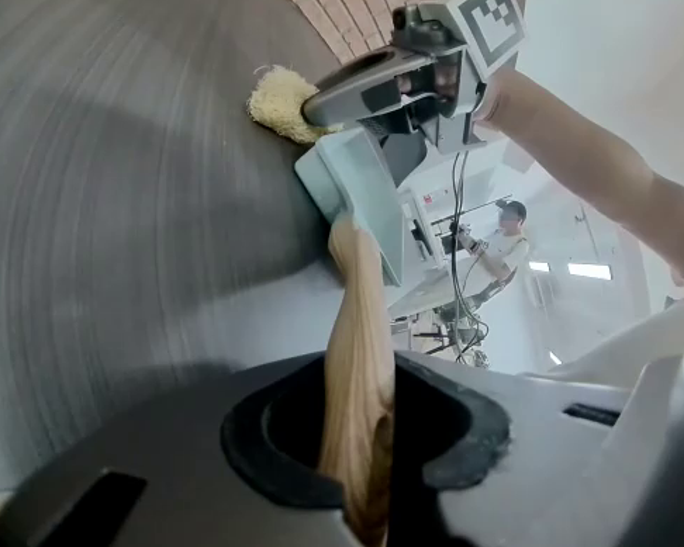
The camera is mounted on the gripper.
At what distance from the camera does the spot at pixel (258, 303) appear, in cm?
10.4 centimetres
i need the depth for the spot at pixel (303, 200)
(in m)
0.162 metres
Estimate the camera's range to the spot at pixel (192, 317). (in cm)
7.4 centimetres
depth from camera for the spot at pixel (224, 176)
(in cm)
10.0 centimetres
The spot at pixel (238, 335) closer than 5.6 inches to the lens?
yes
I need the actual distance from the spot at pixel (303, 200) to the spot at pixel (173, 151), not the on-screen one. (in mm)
99 millimetres
